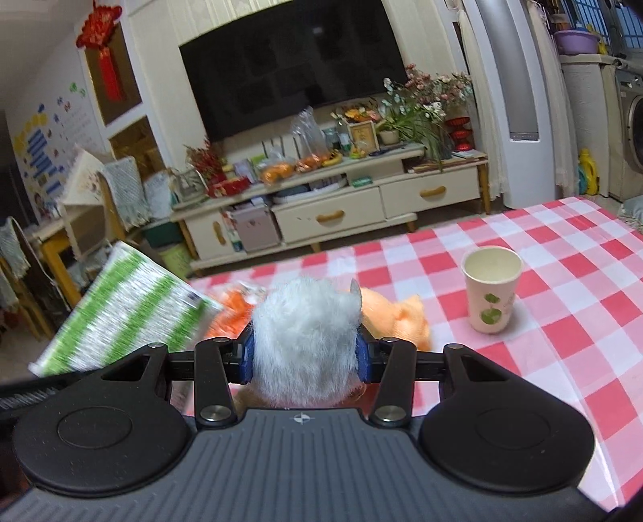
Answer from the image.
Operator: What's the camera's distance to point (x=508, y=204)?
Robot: Depth: 1164 millimeters.
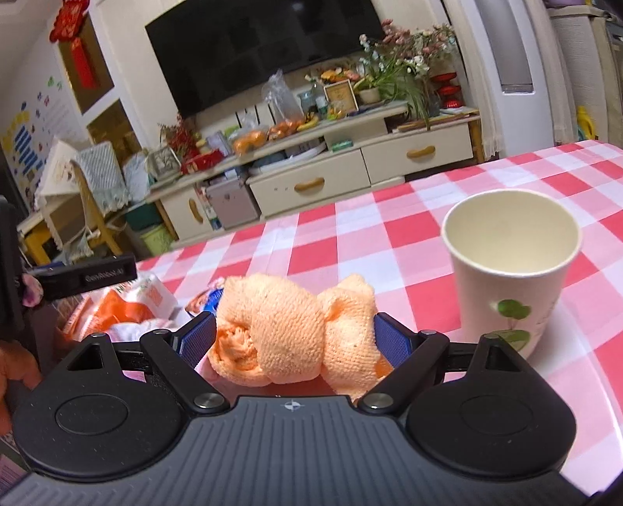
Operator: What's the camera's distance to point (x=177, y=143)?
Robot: Depth: 1370 millimeters.
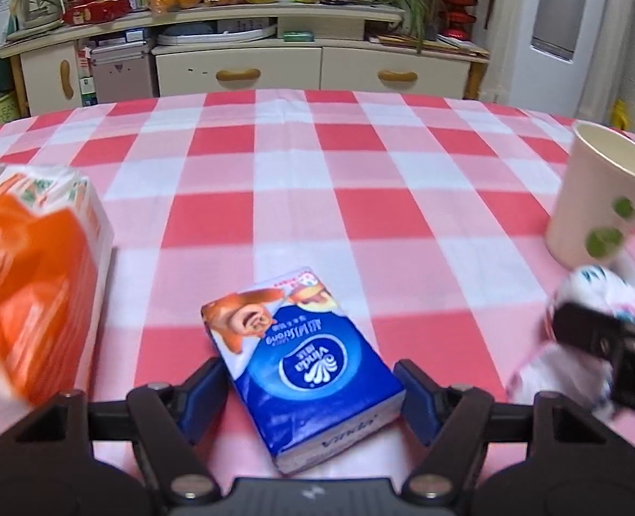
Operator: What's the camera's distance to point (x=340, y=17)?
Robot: Depth: 1067 millimeters.
